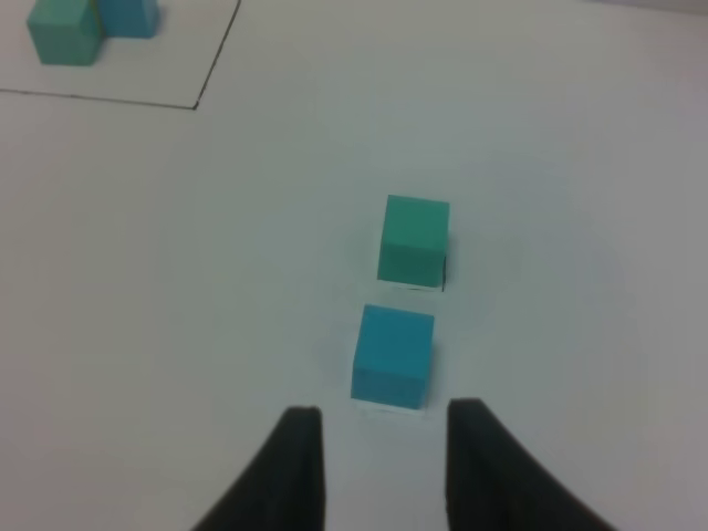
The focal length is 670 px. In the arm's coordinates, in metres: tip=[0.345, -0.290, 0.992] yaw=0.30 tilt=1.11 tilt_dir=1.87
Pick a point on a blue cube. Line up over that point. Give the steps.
Blue cube: pixel (393, 355)
Where the gripper would land: below the picture
Offset right in the picture ≈ 0.028 m
Offset up in the picture ≈ 0.146 m
Picture right, in the arm's axes = (cos(yaw), sin(yaw)) = (cos(0.30), sin(0.30)) = (0.955, 0.296)
Picture up, in the arm's axes = (-sin(yaw), cos(yaw)) = (-0.296, 0.955)
Move = offset right × picture right + offset up × picture up = 0.028 × (0.955, 0.296) + 0.146 × (-0.296, 0.955) = (-0.016, 0.148) m
Goal = tip + move = (0.345, -0.290) + (-0.016, 0.148) = (0.329, -0.142) m
Length of the move = √((-0.016)² + 0.148²) = 0.149 m
Already lined up (within 0.02 m)? 0.149 ≥ 0.02, so no
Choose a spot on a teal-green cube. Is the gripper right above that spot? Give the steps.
Teal-green cube: pixel (414, 239)
Where the gripper would land: below the picture
Offset right in the picture ≈ 0.045 m
Offset up in the picture ≈ 0.228 m
Picture right, in the arm's axes = (cos(yaw), sin(yaw)) = (cos(0.30), sin(0.30)) = (0.955, 0.296)
Picture up, in the arm's axes = (-sin(yaw), cos(yaw)) = (-0.296, 0.955)
Move = offset right × picture right + offset up × picture up = 0.045 × (0.955, 0.296) + 0.228 × (-0.296, 0.955) = (-0.025, 0.231) m
Goal = tip + move = (0.345, -0.290) + (-0.025, 0.231) = (0.320, -0.059) m
Length of the move = √((-0.025)² + 0.231²) = 0.232 m
Lined up (within 0.02 m)? 0.232 ≥ 0.02, so no
